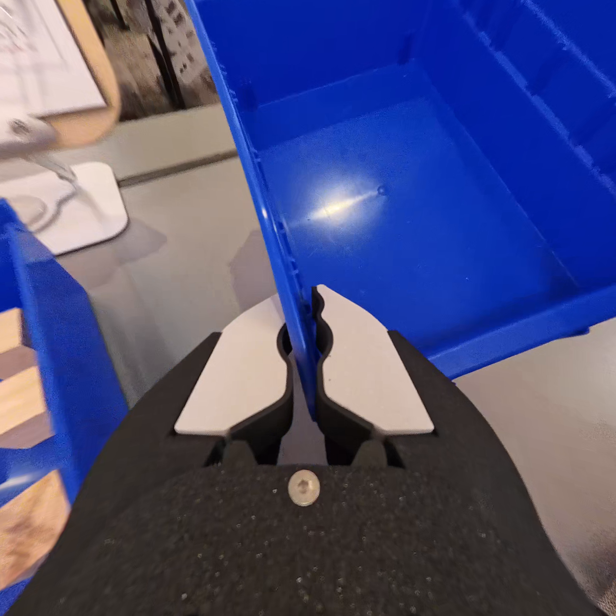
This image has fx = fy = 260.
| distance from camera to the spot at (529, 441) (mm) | 217 |
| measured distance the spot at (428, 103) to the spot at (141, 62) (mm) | 3213 |
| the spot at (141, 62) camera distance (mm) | 2250 |
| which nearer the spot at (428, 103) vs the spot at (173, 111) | spot at (428, 103) |
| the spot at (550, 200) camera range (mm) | 180 |
